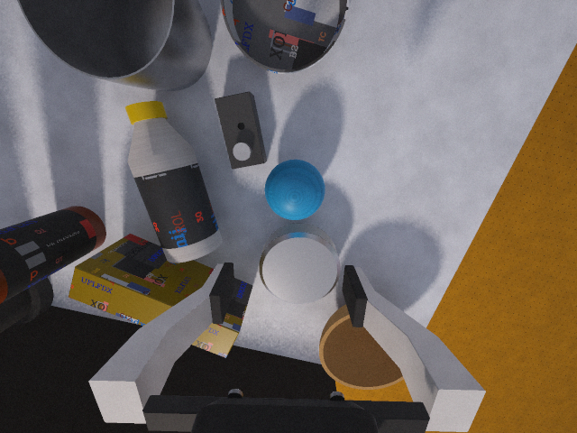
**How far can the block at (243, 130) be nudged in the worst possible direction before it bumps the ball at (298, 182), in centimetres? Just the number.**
1.0

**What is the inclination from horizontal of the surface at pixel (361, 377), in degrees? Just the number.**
76

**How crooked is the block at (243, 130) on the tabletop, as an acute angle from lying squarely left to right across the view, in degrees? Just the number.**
80

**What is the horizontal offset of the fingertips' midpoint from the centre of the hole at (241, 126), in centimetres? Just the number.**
11.0

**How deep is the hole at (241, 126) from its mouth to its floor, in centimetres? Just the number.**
0.7

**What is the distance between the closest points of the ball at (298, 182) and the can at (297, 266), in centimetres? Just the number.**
1.4

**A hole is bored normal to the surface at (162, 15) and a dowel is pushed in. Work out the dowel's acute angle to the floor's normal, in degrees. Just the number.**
0

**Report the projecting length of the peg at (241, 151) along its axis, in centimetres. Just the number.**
0.8

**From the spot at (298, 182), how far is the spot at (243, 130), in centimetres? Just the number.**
7.2

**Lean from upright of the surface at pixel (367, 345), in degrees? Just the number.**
41

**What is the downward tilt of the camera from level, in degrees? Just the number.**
72

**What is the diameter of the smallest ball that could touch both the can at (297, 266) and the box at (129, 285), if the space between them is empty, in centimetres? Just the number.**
2.6

